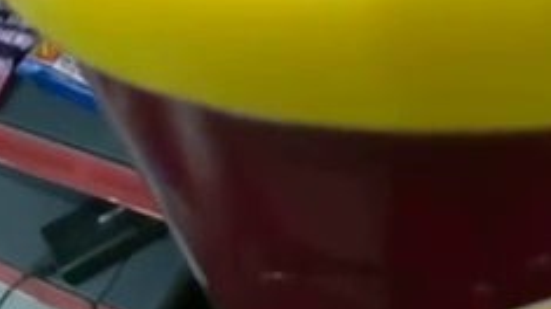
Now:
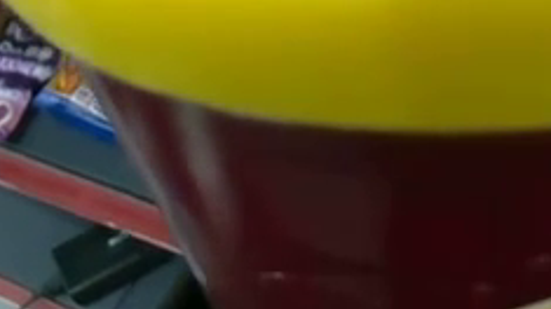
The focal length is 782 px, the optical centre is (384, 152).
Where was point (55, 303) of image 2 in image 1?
[45, 282]
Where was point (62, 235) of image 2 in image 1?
[52, 212]
